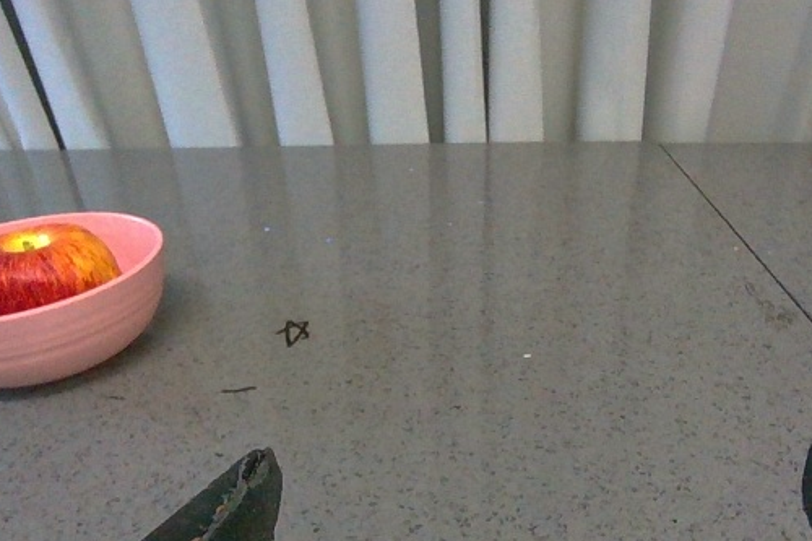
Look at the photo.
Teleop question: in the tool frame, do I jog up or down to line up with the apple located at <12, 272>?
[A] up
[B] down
B
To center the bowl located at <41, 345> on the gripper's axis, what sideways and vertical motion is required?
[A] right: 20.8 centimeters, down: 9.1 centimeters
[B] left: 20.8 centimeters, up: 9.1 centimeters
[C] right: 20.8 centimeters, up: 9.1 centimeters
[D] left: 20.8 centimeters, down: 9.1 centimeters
D
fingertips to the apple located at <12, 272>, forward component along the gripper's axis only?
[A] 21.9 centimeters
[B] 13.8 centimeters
A
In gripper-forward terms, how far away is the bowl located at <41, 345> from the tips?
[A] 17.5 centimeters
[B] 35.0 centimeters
A
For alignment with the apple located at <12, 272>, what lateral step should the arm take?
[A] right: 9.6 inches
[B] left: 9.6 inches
B
